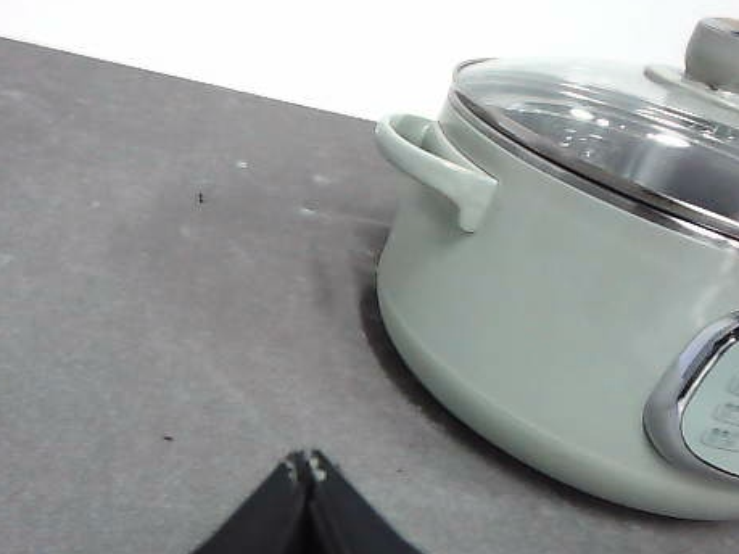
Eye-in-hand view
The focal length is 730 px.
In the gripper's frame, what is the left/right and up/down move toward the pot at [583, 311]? 10.9 centimeters to the right, 2.3 centimeters down
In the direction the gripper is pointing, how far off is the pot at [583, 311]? about 15.6 centimeters
